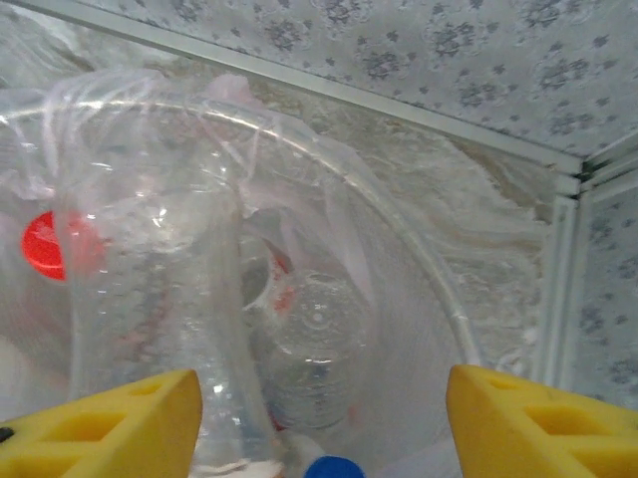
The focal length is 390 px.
Q1. If the gripper were directly over the red cap at <41, 248> but should be over the bottle at <313, 341>, which way should it shift to correct the error, left or right?
A1. right

Q2. Does the red cap at <41, 248> come before or after the image centre in a left-to-right scan?
A2. before

